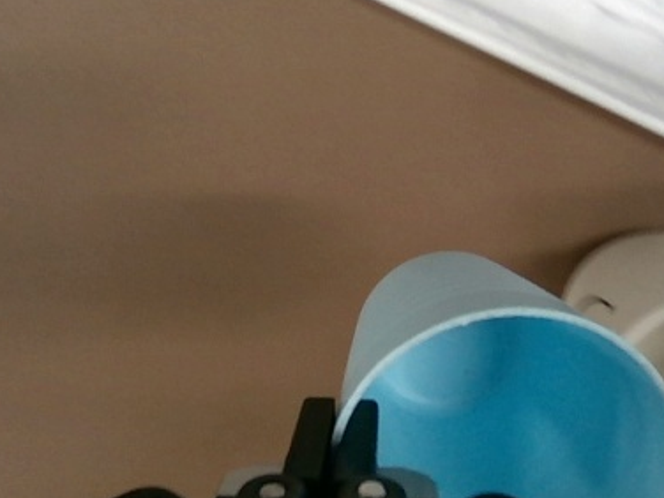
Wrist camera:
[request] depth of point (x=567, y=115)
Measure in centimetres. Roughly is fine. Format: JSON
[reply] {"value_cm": 32}
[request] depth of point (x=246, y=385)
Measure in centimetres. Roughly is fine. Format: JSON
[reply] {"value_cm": 39}
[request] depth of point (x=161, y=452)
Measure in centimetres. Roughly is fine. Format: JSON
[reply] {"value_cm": 41}
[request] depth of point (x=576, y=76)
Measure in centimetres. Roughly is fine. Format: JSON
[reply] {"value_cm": 30}
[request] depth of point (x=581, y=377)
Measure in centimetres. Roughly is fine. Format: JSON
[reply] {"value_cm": 19}
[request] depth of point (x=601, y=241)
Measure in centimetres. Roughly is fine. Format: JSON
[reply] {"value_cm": 34}
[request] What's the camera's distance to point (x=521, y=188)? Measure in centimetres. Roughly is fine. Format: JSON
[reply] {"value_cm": 33}
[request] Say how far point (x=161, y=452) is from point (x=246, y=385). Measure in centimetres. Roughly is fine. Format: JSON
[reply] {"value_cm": 7}
